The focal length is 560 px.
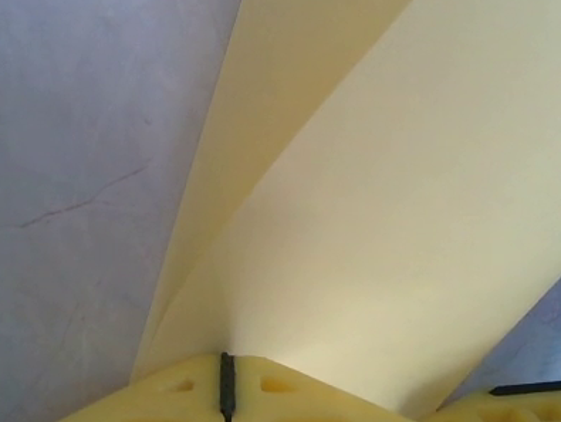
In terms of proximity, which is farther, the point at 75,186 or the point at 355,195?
the point at 355,195

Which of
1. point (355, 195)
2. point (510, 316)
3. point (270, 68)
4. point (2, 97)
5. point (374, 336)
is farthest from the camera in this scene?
point (510, 316)

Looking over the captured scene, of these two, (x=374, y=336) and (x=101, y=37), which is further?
(x=374, y=336)

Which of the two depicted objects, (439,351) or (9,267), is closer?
(9,267)

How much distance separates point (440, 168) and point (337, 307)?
0.036 m

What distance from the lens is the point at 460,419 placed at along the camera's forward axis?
15.1cm

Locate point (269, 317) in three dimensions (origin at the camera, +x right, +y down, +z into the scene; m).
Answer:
(-0.002, 0.018, 0.097)

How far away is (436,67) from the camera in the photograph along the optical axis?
10.5 centimetres

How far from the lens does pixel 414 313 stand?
130 mm

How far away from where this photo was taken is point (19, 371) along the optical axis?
0.229ft

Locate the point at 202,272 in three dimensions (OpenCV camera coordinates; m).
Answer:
(-0.012, 0.009, 0.084)

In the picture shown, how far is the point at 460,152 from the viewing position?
121 mm

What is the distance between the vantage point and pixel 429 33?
0.327 ft

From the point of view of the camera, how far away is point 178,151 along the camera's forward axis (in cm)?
7.5

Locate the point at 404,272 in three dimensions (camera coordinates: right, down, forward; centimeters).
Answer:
(2.6, 1.3, 12.1)

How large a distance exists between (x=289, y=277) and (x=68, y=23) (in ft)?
0.182

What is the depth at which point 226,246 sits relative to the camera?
0.085 metres

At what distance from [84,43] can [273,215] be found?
0.133ft

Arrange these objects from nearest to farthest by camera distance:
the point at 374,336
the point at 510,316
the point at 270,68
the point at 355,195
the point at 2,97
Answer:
1. the point at 2,97
2. the point at 270,68
3. the point at 355,195
4. the point at 374,336
5. the point at 510,316

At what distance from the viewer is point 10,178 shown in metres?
0.061

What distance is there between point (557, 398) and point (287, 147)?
0.117 metres

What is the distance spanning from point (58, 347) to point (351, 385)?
71 mm

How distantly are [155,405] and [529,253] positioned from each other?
0.420 ft
